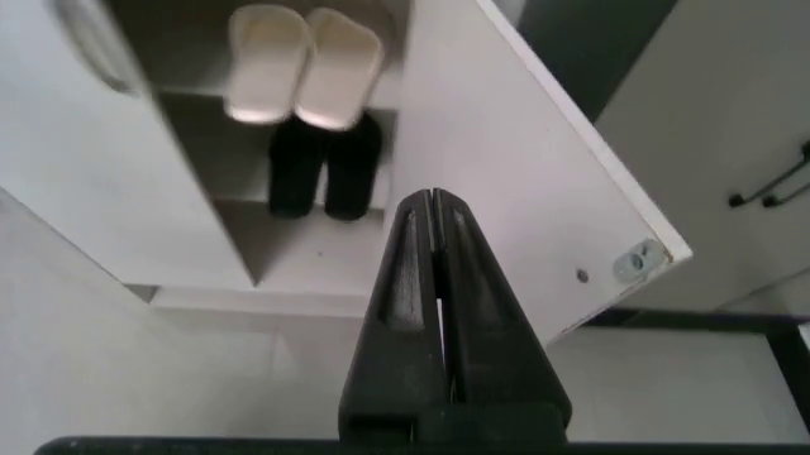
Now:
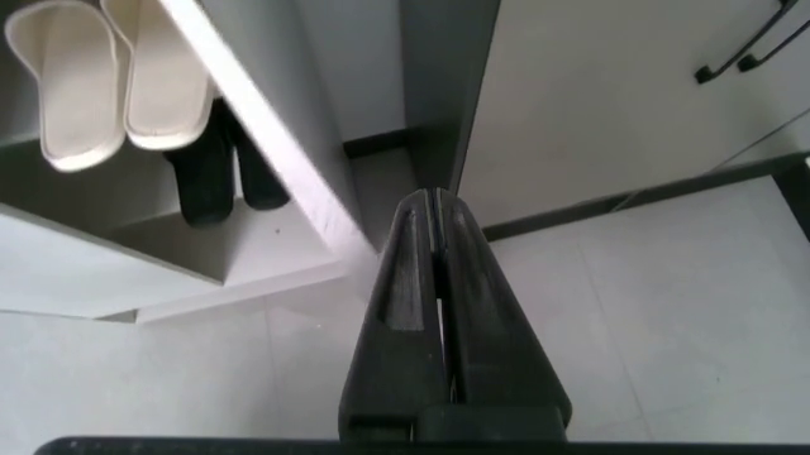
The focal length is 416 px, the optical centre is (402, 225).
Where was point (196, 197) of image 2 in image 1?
[284, 191]
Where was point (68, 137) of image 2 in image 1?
[249, 98]
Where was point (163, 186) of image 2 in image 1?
[255, 175]
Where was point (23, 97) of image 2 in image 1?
[216, 65]
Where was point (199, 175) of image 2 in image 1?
[290, 171]
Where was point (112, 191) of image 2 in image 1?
[211, 167]
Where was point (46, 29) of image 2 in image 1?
[255, 25]
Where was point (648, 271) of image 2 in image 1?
[644, 393]
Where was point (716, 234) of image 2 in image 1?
[712, 376]
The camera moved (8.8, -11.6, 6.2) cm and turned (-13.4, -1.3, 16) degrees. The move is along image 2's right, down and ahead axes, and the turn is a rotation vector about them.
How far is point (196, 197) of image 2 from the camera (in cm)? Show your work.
Match in image 1: (284, 191)
Lens distortion: small
Corrected for the turn = (284, 191) rotated by (13.4, 1.3, -16) degrees = (271, 126)
Disparity in x = 271 - 196 = 75 px
Pixels from centre = 271 - 402 = -131 px
Depth = (focal length * move right - pixels from centre * move ahead) / disparity = (416 * 8.8 - (-131) * 6.2) / 75 = (3660.8 - (-812.2)) / 75 = 4473 / 75 = 59.6 cm
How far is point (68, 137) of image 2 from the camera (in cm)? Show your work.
Match in image 1: (249, 98)
Lens distortion: small
Corrected for the turn = (249, 98) rotated by (13.4, 1.3, -16) degrees = (200, 37)
Disparity in x = 200 - 68 = 132 px
Pixels from centre = 200 - 402 = -202 px
Depth = (focal length * move right - pixels from centre * move ahead) / disparity = (416 * 8.8 - (-202) * 6.2) / 132 = (3660.8 - (-1252.4)) / 132 = 4913.2 / 132 = 37.2 cm
